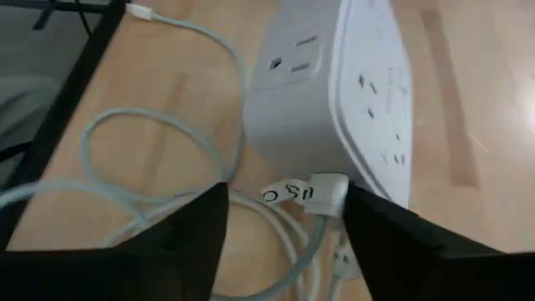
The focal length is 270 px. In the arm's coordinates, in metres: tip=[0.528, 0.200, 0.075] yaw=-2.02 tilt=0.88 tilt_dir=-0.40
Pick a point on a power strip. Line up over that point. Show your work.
Power strip: at (328, 111)
Going straight down, the gripper lands at: (292, 194)
Error right in the picture ≈ 0.011 m
Error up in the picture ≈ 0.015 m
Picture right, in the arm's axes = (cos(yaw), sin(yaw)) = (cos(-2.02), sin(-2.02)) = (-0.434, -0.901)
Picture up, in the arm's axes = (-sin(yaw), cos(yaw)) = (0.901, -0.434)
Move = error right * picture right + error up * picture up = 0.011 * (-0.434, -0.901) + 0.015 * (0.901, -0.434) = (0.009, -0.016) m
Goal = tip + move = (0.528, 0.200) + (0.009, -0.016) = (0.537, 0.184) m
Length of the move = sqrt(0.009^2 + (-0.016)^2) = 0.018 m
Already lined up (within 0.02 m)? 0.018 < 0.02, so yes
